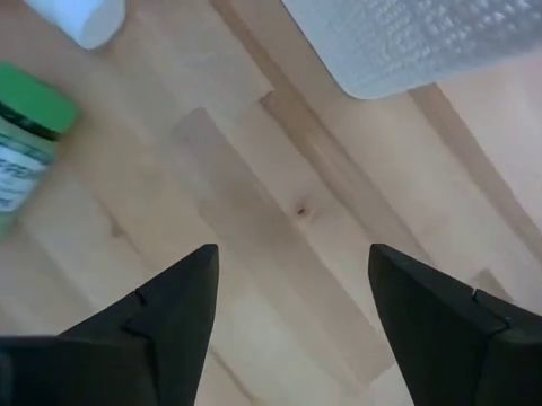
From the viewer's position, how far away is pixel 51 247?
22.8 centimetres

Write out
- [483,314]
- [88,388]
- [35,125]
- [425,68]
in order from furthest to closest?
[35,125], [425,68], [483,314], [88,388]

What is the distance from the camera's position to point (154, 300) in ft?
0.225

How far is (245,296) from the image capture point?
0.240m

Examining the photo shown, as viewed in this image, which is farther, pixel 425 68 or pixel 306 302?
pixel 306 302

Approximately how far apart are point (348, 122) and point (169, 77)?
11.5 centimetres

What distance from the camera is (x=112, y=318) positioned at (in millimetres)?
62

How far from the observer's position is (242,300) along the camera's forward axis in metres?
0.240

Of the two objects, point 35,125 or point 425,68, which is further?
point 35,125

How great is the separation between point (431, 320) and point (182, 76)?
201mm

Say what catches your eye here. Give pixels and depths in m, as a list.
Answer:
- white bin [451, 41]: 0.109 m

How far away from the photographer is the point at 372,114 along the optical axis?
23.7 centimetres

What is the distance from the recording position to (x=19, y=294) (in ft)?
0.749

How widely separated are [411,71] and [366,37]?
2.6 centimetres

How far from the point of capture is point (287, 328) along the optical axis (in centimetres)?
24.4

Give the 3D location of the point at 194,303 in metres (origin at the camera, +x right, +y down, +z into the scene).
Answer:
(-0.016, 0.021, 0.076)

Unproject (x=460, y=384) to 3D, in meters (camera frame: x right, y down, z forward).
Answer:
(0.036, 0.035, 0.070)

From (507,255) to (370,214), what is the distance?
102mm
